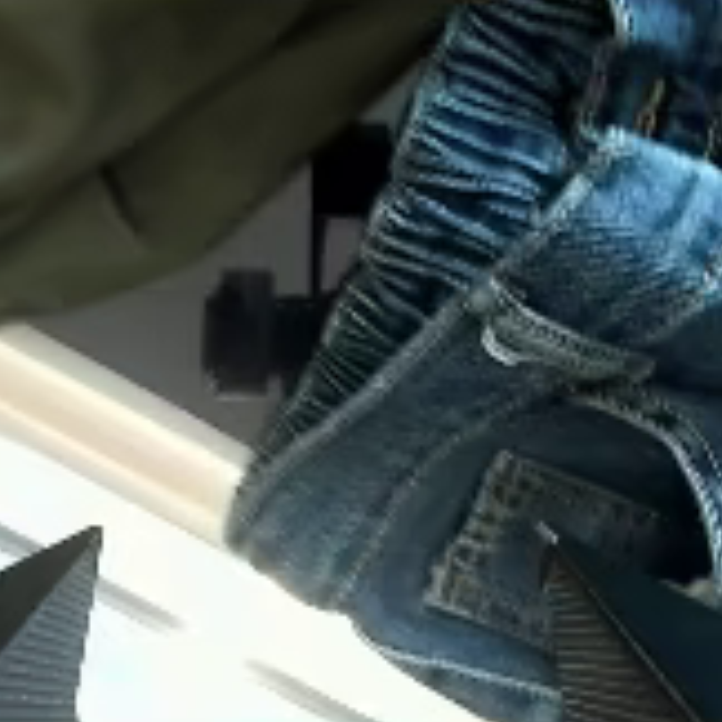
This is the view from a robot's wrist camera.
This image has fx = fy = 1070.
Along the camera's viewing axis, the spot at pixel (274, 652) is 32.3 cm out.
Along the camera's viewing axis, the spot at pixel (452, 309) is 24.3 cm out.
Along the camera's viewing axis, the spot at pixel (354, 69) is 28.1 cm out.
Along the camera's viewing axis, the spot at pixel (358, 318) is 25.4 cm out.
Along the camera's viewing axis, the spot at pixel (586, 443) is 26.1 cm out.
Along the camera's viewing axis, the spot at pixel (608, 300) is 23.9 cm out.
